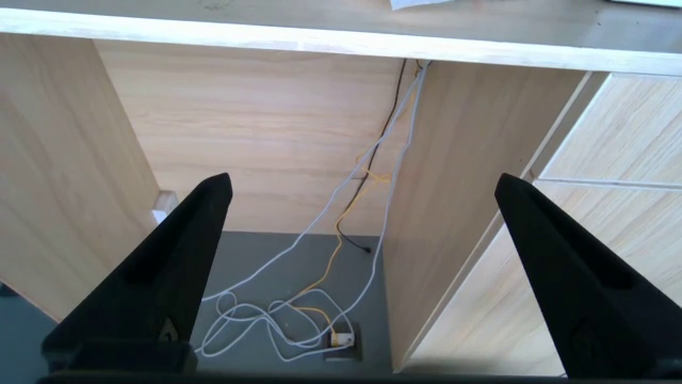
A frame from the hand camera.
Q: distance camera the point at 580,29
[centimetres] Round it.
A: 27cm from the camera.
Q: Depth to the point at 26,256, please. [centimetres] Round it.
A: Looks like 70cm.
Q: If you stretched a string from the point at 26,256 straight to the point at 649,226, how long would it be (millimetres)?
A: They're about 1020mm apart.
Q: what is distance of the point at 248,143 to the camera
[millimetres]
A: It's about 1054mm away.
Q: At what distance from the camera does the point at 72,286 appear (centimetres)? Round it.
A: Approximately 82cm.
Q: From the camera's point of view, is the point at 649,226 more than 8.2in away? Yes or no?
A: Yes.
